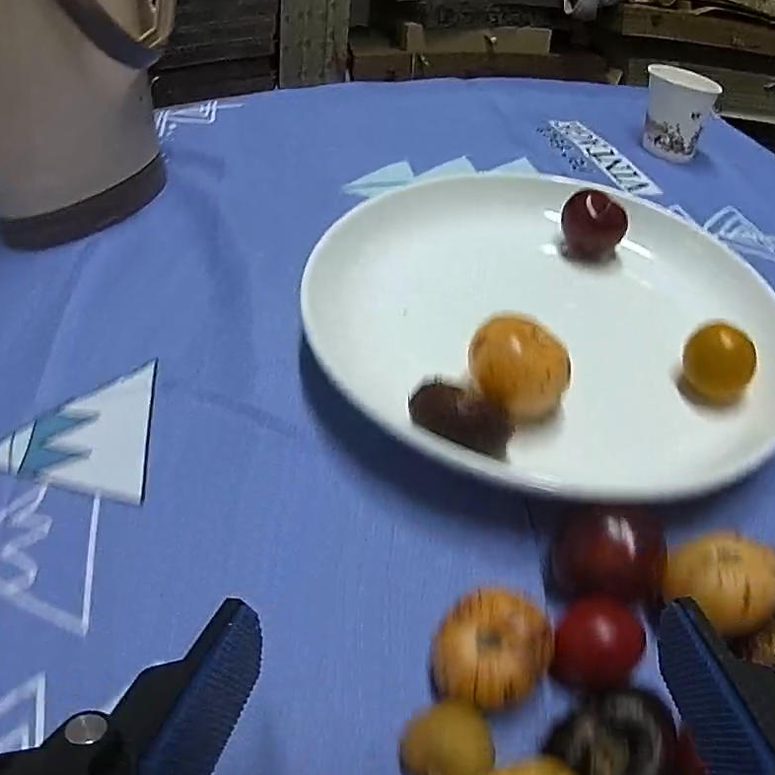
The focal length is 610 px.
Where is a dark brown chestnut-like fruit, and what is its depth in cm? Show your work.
Location: (459, 415)
Edges: (410, 395), (511, 434)
Size in the image = √((511 - 410)² + (434 - 395)²) = 108 px
Actual size ≈ 4.1 cm
Distance from the camera = focal length × actual size / size in the image = 610 × 4.1 / 108 = 23.2 cm
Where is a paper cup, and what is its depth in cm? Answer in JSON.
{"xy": [681, 111], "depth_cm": 47.5}
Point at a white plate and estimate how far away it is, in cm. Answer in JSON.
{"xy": [361, 267], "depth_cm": 31.6}
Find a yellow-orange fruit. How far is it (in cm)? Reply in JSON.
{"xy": [718, 363], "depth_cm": 26.6}
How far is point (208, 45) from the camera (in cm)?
106.5
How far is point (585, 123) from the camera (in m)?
0.560
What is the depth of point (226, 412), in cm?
27.1
